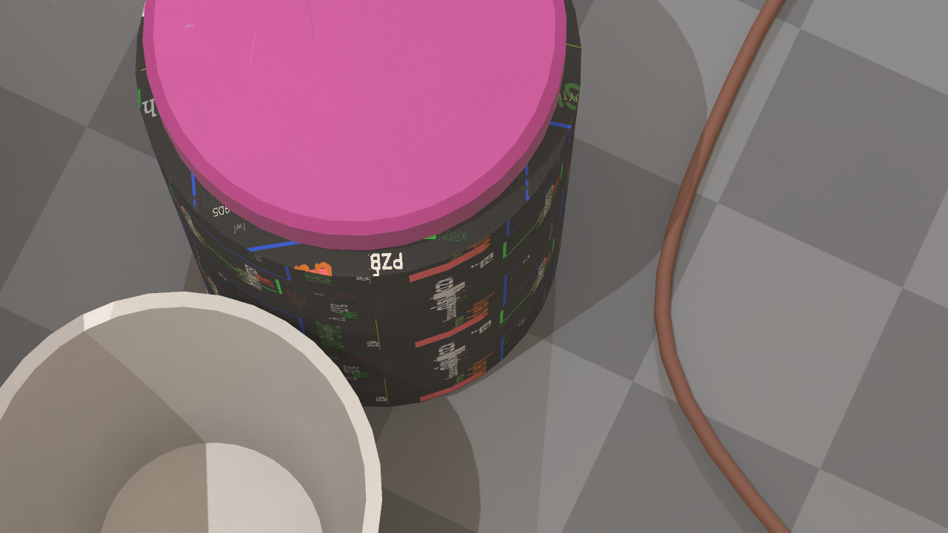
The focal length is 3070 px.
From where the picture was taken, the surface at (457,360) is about 0.63 m away.
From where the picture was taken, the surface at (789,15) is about 0.69 m away.
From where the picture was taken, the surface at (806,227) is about 0.68 m away.
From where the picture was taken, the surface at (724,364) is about 0.67 m away.
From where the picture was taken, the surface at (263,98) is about 0.53 m away.
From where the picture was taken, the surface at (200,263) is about 0.61 m away.
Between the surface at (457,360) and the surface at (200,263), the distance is 0.06 m.
